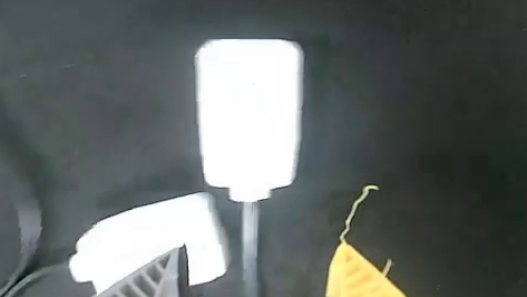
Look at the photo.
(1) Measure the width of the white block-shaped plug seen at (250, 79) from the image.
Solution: Probably around 3.6 cm.
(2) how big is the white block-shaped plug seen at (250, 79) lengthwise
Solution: I'd say 5.7 cm.
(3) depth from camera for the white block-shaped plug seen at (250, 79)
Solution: Estimated at 17.1 cm.
